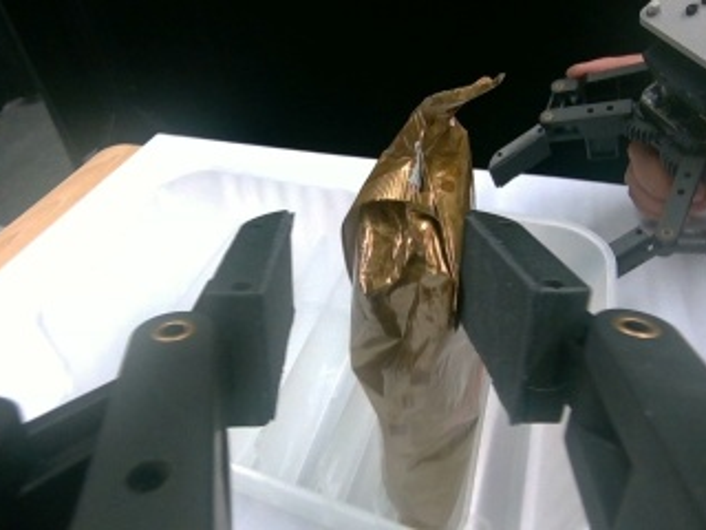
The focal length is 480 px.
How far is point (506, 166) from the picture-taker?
0.981 ft

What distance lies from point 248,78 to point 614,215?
41.23 inches

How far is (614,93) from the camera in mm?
285

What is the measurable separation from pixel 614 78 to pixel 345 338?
0.230m

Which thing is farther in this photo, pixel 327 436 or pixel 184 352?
pixel 327 436

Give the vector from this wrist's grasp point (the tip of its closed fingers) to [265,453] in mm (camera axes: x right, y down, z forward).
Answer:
(-52, 111, 160)

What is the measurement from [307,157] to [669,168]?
0.983ft

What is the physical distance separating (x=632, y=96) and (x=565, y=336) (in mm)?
261

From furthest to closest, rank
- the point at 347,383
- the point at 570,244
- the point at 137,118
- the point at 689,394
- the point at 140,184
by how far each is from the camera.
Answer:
the point at 137,118 > the point at 140,184 > the point at 347,383 > the point at 570,244 > the point at 689,394

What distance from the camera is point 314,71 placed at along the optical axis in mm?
1116

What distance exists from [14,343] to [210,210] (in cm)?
15.5

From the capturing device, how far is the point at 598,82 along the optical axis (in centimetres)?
28.5

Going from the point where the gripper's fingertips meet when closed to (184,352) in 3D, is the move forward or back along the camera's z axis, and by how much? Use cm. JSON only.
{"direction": "back", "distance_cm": 3.8}

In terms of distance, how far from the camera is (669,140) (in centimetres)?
25.9

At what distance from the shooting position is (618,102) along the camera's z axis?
0.277 meters

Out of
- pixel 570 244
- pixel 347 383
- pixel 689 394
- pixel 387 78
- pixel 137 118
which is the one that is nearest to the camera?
pixel 689 394

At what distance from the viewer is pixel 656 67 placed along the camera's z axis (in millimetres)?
239

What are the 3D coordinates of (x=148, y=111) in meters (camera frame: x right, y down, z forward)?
(-0.616, -0.462, 1.430)

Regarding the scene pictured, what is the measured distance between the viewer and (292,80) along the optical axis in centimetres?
115.9

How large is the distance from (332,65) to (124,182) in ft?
2.478

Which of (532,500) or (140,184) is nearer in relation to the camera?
(532,500)

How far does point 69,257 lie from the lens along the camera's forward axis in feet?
1.210

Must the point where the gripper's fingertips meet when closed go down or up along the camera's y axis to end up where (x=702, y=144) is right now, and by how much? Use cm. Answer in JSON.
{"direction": "up", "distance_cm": 5.6}

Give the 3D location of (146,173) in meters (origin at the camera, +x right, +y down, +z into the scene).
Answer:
(-0.201, -0.089, 0.461)

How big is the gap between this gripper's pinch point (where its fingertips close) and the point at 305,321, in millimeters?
242

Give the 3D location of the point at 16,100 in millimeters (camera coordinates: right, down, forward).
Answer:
(-1527, -746, 2133)
